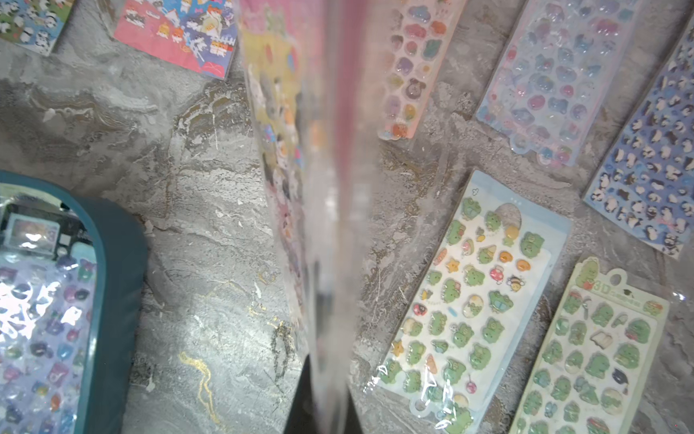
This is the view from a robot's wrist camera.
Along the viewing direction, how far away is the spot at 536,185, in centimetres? 25 centimetres.
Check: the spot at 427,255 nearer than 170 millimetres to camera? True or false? False.
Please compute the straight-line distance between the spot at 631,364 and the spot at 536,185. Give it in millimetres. 171 millimetres.
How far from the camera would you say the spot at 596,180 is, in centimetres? 26 centimetres.
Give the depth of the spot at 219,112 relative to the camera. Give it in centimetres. 22 centimetres.
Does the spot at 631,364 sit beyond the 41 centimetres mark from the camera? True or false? False.
